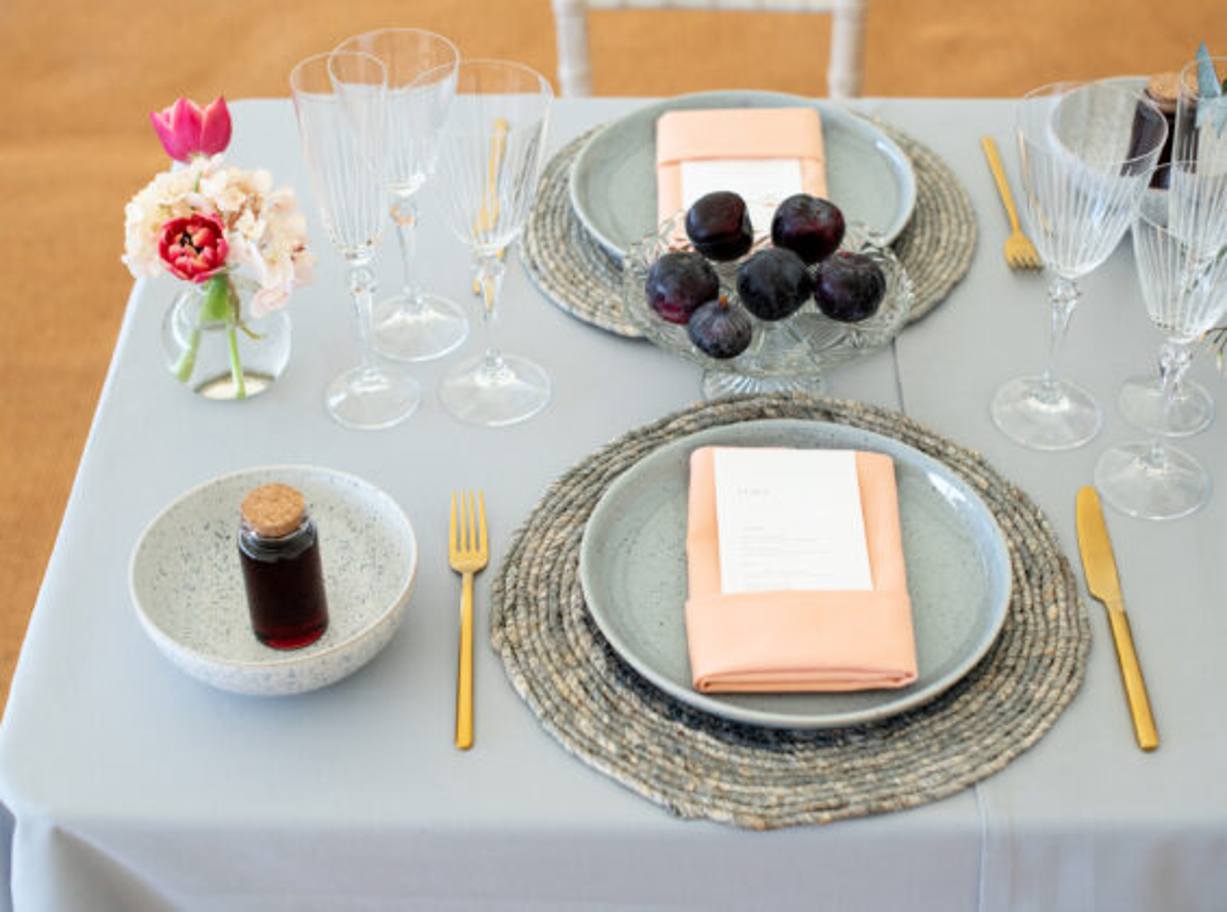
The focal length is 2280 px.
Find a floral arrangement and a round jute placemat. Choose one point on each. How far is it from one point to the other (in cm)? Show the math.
Floral arrangement: pixel (216, 226), depth ≈ 147.9 cm
Round jute placemat: pixel (761, 754), depth ≈ 134.0 cm
Gap in the image plane ≈ 47.3 cm
Depth gap = 147.9 − 134.0 = 13.9 cm
Distance = √(gap in the image plane² + depth gap²) = √(47.3² + 13.9²) = 49.3 cm
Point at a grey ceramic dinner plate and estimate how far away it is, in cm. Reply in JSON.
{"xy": [659, 576], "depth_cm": 145.1}
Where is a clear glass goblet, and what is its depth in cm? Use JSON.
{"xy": [350, 213], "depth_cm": 148.4}
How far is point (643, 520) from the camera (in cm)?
148.3
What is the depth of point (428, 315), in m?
1.66
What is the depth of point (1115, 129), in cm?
163.2
